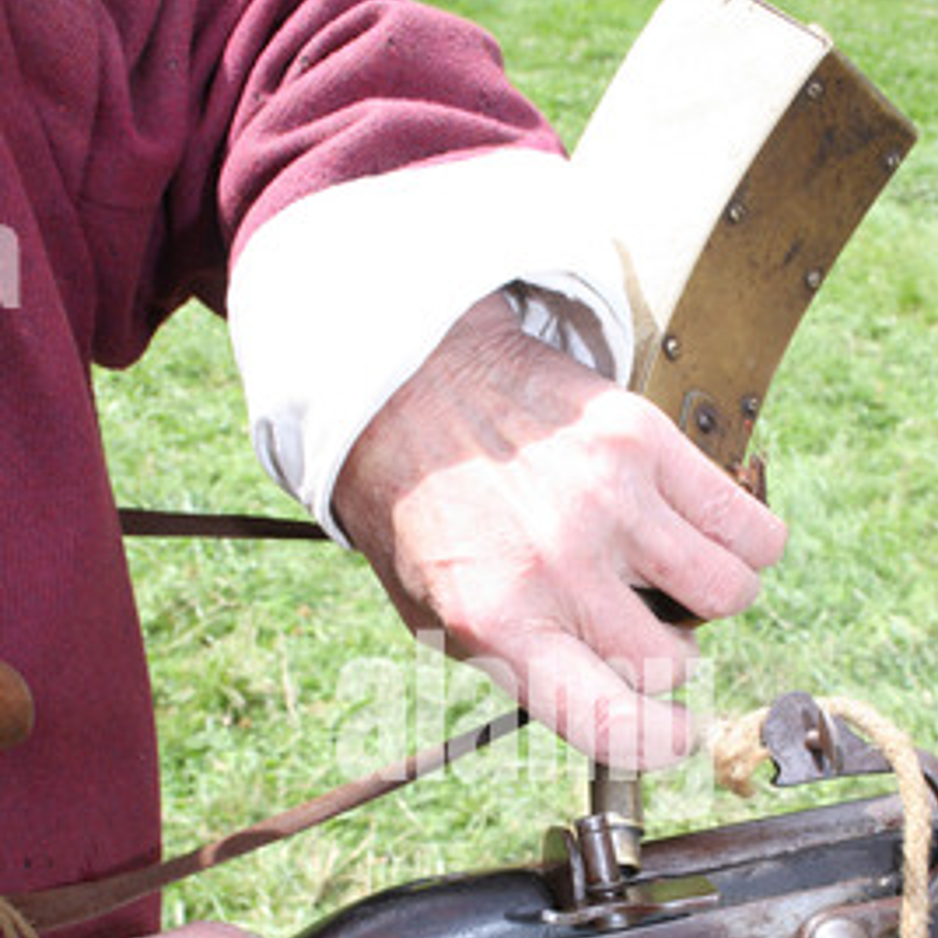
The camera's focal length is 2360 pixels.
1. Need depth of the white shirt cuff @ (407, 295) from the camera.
0.690 metres
